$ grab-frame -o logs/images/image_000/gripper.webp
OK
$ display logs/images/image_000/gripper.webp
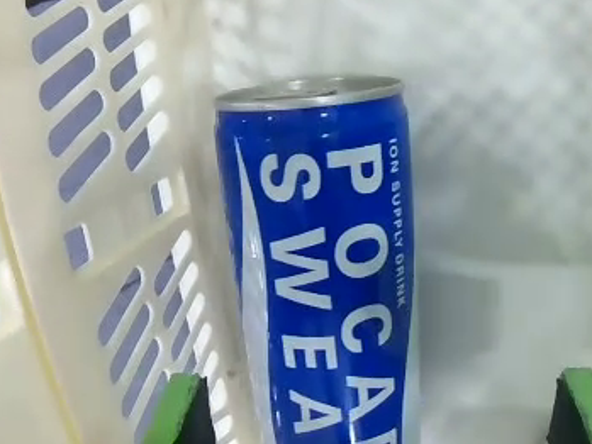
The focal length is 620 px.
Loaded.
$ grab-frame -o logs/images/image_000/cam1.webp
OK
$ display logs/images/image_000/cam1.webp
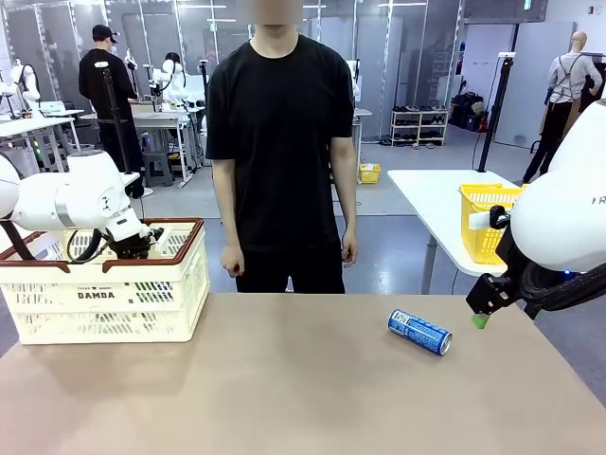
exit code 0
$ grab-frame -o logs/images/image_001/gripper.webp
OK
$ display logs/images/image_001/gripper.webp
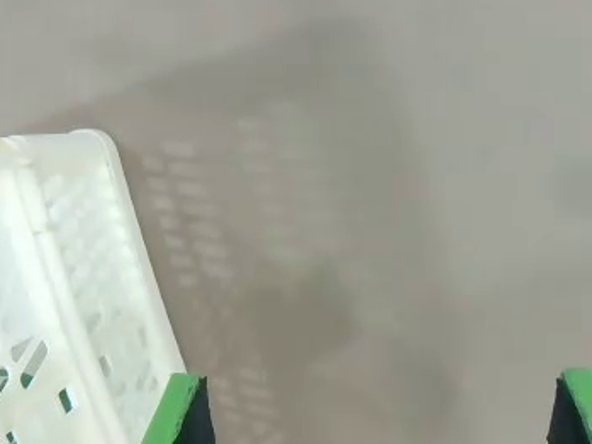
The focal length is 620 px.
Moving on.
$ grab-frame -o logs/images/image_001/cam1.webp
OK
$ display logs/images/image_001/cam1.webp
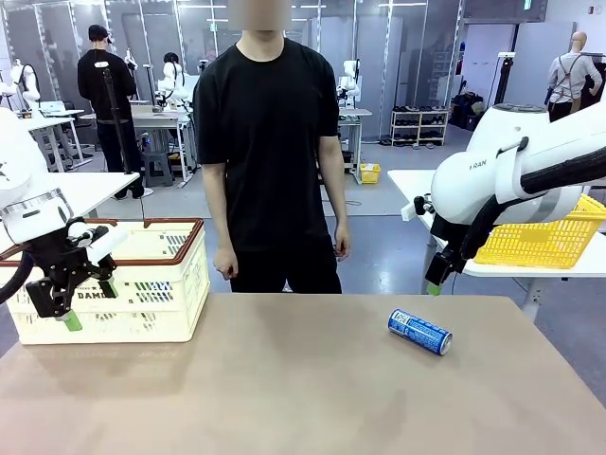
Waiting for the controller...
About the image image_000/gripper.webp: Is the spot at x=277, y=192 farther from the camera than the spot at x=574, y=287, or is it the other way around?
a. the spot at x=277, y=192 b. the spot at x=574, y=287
b
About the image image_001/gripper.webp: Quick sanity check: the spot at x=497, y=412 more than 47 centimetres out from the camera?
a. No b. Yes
a
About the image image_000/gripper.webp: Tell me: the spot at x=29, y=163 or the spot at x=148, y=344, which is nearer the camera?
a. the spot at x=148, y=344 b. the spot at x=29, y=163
b
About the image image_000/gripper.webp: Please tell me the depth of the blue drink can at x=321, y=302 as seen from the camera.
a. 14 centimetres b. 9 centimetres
a
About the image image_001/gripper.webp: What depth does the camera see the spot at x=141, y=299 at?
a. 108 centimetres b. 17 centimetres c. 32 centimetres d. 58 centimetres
c
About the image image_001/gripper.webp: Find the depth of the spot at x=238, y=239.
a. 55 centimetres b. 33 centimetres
b
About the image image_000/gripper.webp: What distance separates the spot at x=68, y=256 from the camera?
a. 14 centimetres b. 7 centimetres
a
